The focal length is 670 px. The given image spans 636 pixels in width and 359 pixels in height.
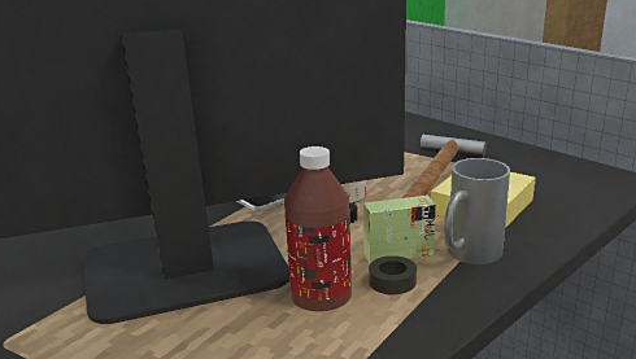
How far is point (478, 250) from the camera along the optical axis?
2.610 feet

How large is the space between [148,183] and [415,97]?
796 millimetres

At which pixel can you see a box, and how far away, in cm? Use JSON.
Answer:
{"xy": [399, 227], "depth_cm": 80.3}

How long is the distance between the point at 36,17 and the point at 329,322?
405mm

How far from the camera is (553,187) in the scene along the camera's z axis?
3.294 ft

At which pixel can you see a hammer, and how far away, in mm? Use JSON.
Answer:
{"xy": [441, 160], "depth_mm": 1059}

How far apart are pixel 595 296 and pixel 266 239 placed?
28.04 inches

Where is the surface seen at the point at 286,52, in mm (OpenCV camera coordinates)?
(-33, -139, 762)

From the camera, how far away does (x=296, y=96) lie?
0.78 meters

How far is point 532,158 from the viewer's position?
3.657 feet

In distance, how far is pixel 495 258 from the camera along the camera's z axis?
80.6 cm

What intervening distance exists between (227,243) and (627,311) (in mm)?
780

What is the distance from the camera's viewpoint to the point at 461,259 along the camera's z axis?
31.89 inches

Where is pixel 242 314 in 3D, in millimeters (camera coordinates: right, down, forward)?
(-81, 145, 734)

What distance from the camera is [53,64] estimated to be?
700 mm

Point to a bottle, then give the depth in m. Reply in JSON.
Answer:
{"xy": [318, 235], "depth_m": 0.693}

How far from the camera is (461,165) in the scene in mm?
817

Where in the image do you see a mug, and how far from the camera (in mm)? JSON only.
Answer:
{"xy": [477, 210], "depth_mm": 775}
